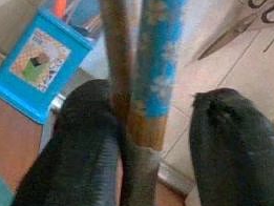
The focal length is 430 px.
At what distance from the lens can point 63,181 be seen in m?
0.066

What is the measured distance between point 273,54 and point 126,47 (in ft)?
2.548

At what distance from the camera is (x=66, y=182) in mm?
66

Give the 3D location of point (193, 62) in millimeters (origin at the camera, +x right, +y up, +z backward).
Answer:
(103, 74, -784)

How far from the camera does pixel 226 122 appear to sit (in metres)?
0.082

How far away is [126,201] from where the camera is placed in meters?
0.088

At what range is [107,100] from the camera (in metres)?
0.088

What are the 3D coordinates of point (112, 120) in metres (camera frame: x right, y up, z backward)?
(-0.005, -0.003, -0.083)

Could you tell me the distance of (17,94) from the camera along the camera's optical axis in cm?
64.7

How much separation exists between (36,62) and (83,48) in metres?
0.075

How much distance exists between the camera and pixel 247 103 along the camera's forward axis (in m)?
0.086

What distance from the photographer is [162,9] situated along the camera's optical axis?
6.9 centimetres

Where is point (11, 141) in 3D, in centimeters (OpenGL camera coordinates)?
(-15.4, -4.7, -51.7)

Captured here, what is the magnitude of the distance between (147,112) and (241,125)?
0.057ft

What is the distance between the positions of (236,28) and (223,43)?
36 mm

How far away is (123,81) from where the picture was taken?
0.273 feet
